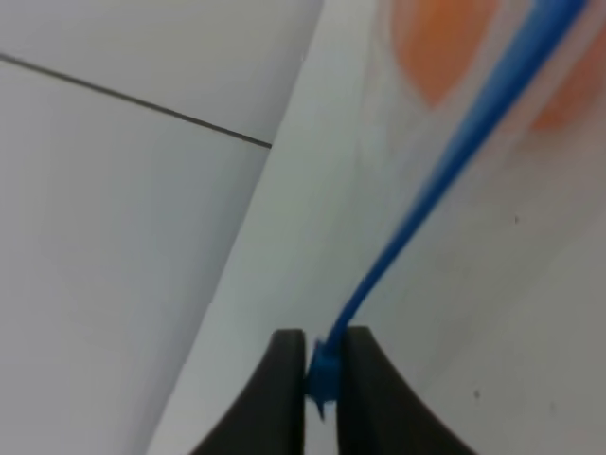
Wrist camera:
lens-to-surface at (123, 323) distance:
46.6cm.
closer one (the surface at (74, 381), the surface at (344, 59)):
The surface at (344, 59).
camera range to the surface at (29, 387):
46.7cm.
